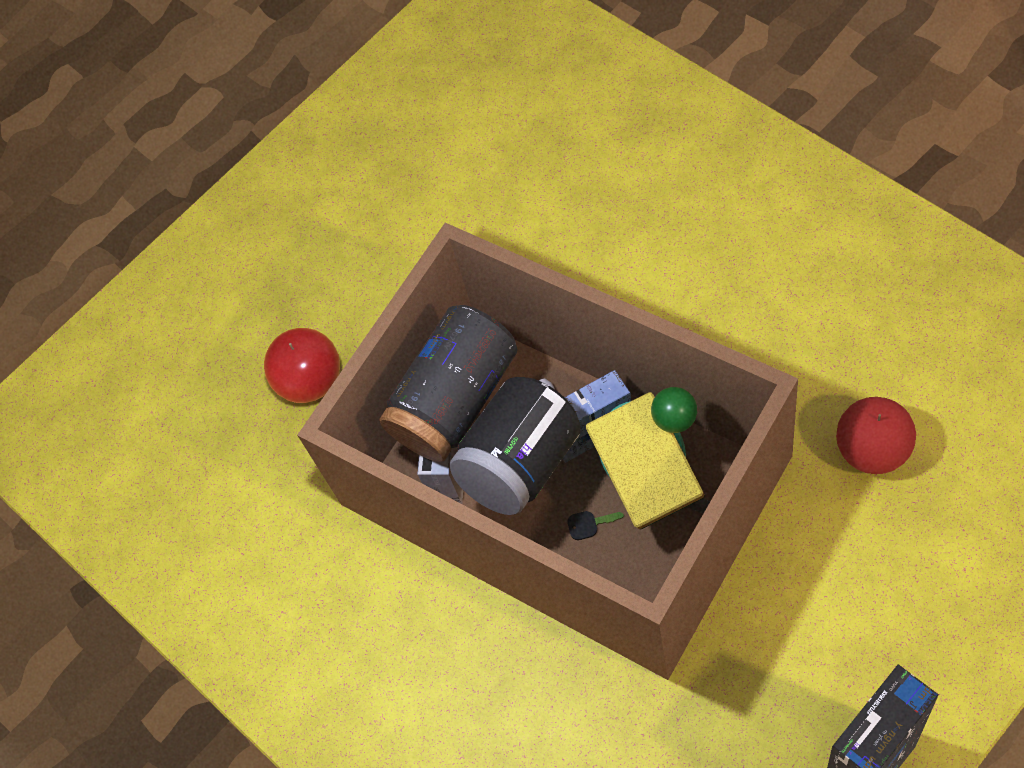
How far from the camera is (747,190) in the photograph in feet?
5.291

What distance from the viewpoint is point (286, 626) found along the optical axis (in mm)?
1455

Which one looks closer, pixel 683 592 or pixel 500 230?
pixel 683 592

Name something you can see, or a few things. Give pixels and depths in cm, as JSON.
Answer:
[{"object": "sponge", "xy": [644, 463], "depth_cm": 137.1}, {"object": "key", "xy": [588, 523], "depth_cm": 145.4}]

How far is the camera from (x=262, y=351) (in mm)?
1605

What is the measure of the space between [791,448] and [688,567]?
24.7 cm

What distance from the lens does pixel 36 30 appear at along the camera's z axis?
114.52 inches

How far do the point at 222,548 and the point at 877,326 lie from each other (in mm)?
712

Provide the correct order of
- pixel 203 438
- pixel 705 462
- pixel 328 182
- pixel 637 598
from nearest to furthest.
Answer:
1. pixel 637 598
2. pixel 705 462
3. pixel 203 438
4. pixel 328 182

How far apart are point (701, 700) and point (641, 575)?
5.27 inches

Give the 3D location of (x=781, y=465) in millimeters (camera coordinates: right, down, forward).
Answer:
(263, 79, 1430)

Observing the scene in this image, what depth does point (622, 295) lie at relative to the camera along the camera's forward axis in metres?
1.574

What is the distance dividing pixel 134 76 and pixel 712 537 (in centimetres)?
192.9

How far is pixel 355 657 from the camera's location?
1.431 meters

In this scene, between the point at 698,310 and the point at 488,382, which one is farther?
the point at 698,310

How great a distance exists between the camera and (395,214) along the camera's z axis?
5.457 feet

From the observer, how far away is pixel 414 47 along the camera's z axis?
1.771 m

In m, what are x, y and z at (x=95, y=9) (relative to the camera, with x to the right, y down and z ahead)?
(-0.827, -0.744, 2.913)
